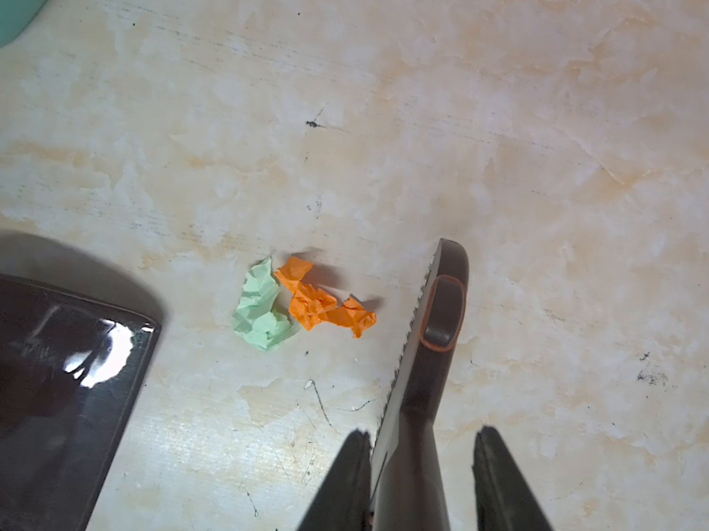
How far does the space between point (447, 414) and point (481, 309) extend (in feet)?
0.260

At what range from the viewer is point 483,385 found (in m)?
0.311

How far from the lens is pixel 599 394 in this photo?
1.004ft

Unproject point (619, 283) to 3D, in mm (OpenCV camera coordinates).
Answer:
(213, 14, 299)

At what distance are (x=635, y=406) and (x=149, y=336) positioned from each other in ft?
1.214

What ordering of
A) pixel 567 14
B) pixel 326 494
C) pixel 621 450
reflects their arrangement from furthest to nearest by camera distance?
pixel 621 450 > pixel 567 14 > pixel 326 494

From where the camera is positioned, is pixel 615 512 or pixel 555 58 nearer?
pixel 555 58

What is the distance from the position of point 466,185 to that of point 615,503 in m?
0.264

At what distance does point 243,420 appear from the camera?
32.1cm

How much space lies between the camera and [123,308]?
0.318 meters

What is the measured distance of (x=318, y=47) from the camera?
300mm

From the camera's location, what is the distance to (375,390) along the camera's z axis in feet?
1.031

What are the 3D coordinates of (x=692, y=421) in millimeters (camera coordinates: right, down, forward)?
(275, 120, 303)

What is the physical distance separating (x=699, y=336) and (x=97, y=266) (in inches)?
18.21

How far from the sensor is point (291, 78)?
11.93 inches

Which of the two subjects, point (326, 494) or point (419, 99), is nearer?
point (326, 494)

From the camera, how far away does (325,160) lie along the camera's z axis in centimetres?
30.6
